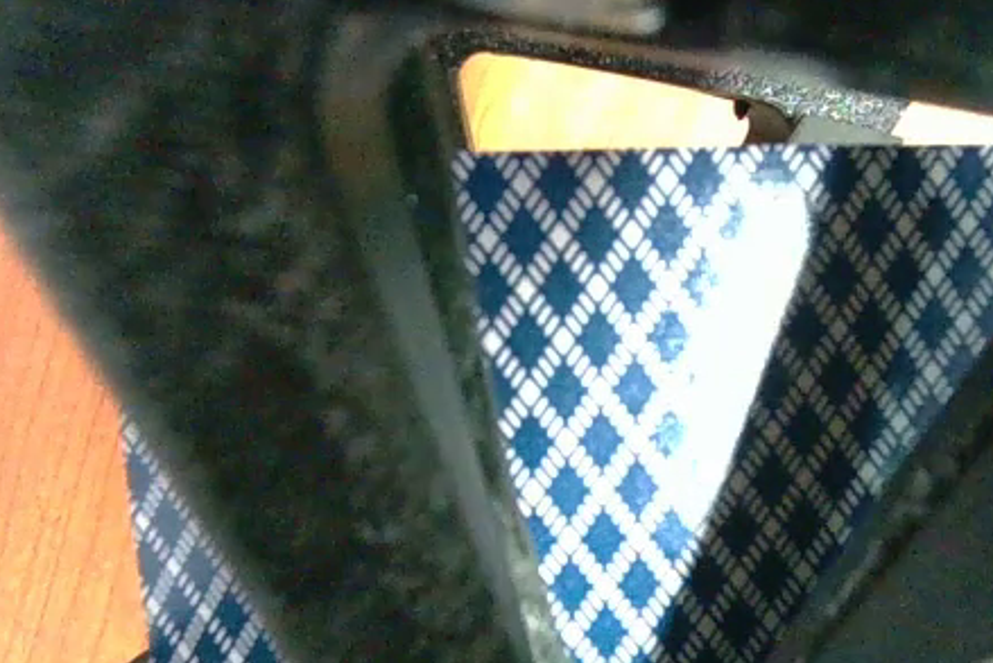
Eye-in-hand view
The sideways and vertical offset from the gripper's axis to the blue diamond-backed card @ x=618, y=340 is zero centimetres to the right and five centimetres up.
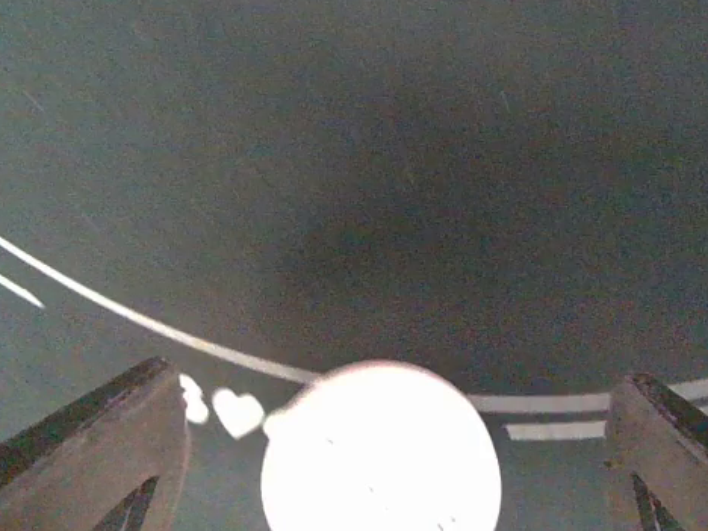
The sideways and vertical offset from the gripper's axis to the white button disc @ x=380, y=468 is zero centimetres to the left and three centimetres down.
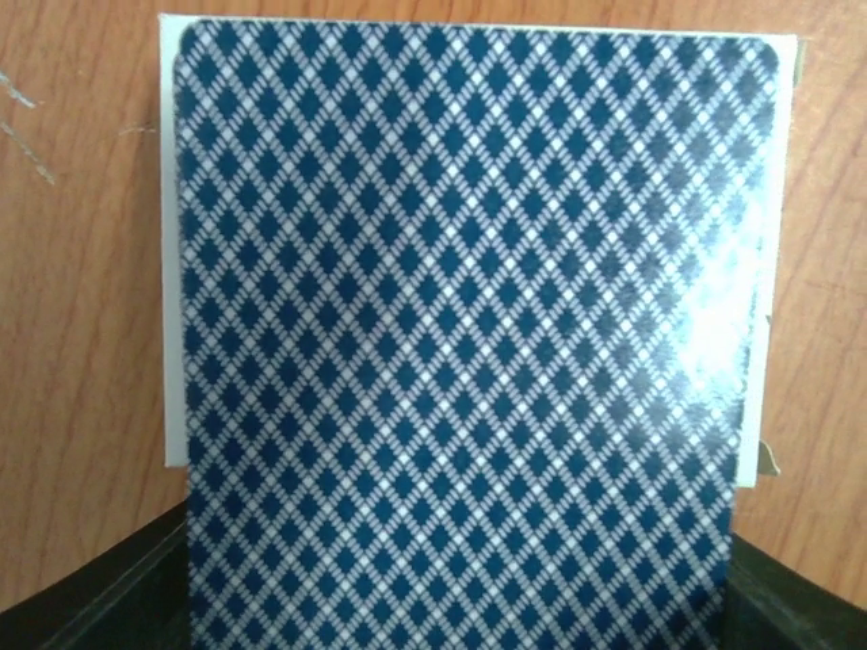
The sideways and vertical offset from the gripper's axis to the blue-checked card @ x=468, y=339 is zero centimetres to the right and four centimetres up.
